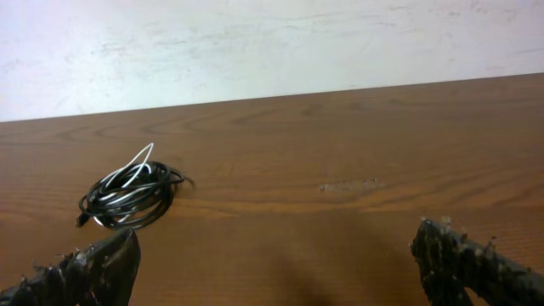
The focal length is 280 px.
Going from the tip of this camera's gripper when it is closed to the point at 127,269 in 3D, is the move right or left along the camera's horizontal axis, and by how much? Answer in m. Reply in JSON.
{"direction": "left", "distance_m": 0.045}

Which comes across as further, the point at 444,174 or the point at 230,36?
the point at 230,36

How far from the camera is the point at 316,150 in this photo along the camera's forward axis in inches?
16.91

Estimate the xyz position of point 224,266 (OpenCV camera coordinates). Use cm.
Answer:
(-4.6, 11.8, 28.2)

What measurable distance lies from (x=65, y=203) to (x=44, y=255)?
0.319ft

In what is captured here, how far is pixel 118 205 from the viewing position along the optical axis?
1.155 ft

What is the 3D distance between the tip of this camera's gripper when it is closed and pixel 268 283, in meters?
0.19

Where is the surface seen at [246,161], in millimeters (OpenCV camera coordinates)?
(-35, 14, 430)

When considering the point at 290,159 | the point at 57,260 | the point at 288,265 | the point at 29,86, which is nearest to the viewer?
the point at 288,265

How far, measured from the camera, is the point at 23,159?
533 mm

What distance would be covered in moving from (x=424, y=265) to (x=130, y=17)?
650 mm

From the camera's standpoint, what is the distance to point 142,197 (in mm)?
359

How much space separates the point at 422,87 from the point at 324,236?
0.43 metres

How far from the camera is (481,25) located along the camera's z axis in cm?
51.1

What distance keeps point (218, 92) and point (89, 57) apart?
11.61 inches

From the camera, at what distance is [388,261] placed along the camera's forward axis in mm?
263

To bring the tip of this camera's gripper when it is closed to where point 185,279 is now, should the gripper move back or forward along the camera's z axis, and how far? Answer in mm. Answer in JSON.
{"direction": "forward", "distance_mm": 181}

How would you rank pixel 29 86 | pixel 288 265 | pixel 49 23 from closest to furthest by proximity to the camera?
pixel 288 265 → pixel 49 23 → pixel 29 86

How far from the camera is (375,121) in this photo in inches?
18.86

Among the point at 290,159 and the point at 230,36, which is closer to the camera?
the point at 290,159

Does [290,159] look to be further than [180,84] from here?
No

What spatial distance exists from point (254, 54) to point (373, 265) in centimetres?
46.1

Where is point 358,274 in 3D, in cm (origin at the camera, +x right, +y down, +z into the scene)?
(8.3, 11.4, 25.6)

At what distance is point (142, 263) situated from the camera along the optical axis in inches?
11.71

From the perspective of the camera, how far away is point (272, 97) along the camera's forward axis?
62.1 centimetres

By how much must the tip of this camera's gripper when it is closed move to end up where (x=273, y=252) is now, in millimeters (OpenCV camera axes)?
(4, 70, 194)

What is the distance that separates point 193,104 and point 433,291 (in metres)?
0.62
